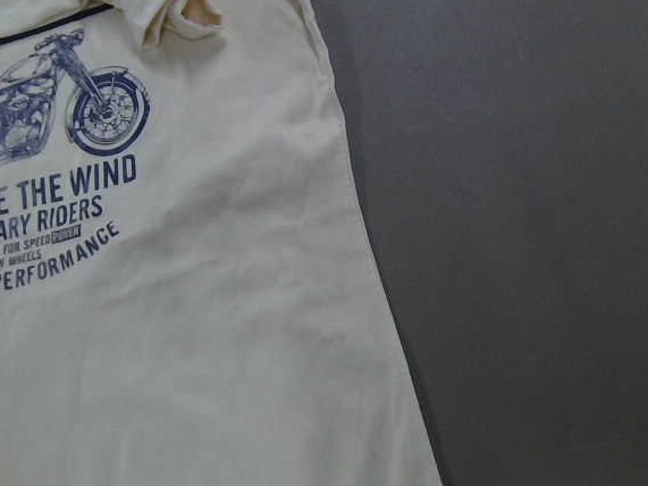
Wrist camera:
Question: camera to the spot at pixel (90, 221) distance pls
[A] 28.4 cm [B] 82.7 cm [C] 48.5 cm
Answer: A

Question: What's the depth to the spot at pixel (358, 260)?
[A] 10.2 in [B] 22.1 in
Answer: A

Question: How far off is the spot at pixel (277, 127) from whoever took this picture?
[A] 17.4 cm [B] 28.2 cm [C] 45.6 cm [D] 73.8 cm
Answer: B

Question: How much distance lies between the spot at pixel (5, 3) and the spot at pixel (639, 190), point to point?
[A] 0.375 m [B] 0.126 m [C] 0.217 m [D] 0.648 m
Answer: A

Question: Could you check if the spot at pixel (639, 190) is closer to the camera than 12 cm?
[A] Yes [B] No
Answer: B

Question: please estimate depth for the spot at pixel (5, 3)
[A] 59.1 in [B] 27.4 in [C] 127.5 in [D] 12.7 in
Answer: D

